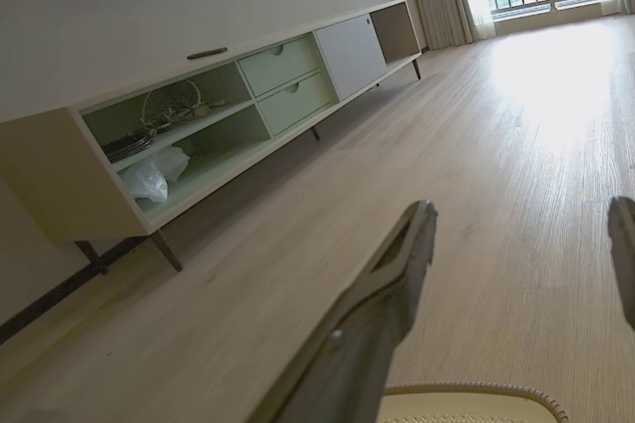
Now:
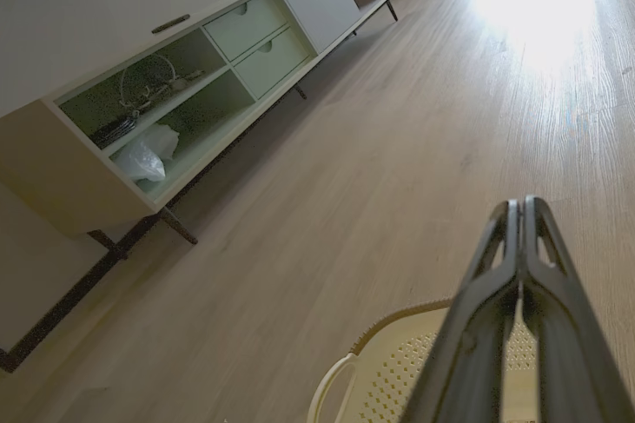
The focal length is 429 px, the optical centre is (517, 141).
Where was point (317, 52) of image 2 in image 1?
[339, 99]
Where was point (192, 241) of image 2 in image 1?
[177, 268]
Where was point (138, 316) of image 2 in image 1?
[104, 341]
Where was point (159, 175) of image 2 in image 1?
[161, 197]
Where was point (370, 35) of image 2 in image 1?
[392, 88]
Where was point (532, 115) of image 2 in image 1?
[538, 196]
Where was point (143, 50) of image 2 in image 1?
[177, 75]
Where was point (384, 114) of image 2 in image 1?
[392, 170]
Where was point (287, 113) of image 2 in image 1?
[296, 152]
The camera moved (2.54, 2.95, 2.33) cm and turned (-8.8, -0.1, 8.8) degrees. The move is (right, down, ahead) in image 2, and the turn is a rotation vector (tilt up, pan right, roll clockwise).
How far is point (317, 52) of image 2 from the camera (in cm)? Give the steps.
Match in image 1: (339, 99)
Lens distortion: small
With the camera's turn undone = (339, 99) rotated by (8.8, 0.1, -8.8) degrees = (326, 60)
Parallax in x = 326 - 317 = 9 px, too small to triangulate
Estimated depth: about 173.3 cm
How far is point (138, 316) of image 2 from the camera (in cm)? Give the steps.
Match in image 1: (104, 341)
Lens distortion: too large to triangulate
Estimated depth: about 98.9 cm
